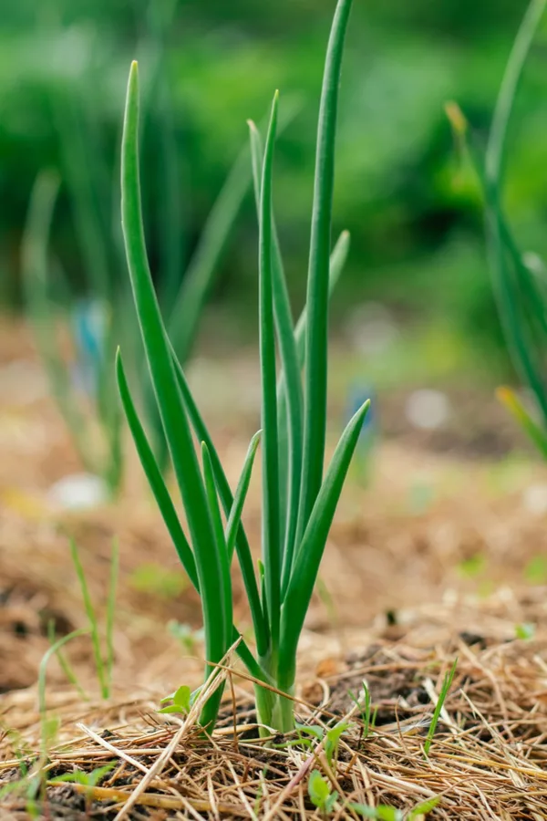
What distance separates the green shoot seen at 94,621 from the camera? 0.491m.
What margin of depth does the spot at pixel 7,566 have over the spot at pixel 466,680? 0.175m.
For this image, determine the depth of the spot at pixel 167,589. 0.684m.
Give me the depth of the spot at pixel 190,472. 0.414m.
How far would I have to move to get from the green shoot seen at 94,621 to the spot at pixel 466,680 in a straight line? 0.152m.
